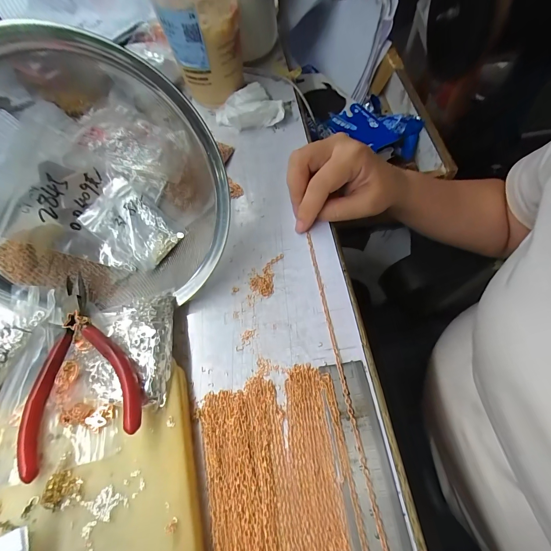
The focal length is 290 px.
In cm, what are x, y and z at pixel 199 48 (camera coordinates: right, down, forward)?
(-7.3, -21.8, 28.3)

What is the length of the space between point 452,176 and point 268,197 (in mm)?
240

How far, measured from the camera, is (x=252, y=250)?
243 mm

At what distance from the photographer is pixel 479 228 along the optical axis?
324mm

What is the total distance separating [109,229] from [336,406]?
214 millimetres

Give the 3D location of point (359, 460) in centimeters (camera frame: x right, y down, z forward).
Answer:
(4.8, 10.6, 17.0)

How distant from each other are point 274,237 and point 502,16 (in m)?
0.495

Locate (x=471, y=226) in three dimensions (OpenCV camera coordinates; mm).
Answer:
(215, -54, 323)

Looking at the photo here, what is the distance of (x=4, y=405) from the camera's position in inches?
7.34

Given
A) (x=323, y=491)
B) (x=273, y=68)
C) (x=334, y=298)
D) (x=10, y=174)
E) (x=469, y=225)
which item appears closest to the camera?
(x=323, y=491)

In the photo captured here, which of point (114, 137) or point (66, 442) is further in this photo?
point (114, 137)

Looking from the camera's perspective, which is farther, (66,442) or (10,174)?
(10,174)

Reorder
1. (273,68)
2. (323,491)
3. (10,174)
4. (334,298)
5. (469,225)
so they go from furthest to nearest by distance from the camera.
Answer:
(273,68), (469,225), (10,174), (334,298), (323,491)

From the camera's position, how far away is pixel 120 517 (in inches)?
6.11

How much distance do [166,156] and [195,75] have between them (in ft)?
0.361

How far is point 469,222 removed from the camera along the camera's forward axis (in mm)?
321

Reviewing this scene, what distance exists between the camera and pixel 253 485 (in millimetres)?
168

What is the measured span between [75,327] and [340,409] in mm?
179

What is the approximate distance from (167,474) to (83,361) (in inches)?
3.58

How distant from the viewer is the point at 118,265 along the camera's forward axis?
0.240 meters

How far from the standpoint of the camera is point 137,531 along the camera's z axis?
0.152 m

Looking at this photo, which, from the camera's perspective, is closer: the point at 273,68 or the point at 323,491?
the point at 323,491

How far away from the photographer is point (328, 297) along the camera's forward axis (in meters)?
0.218
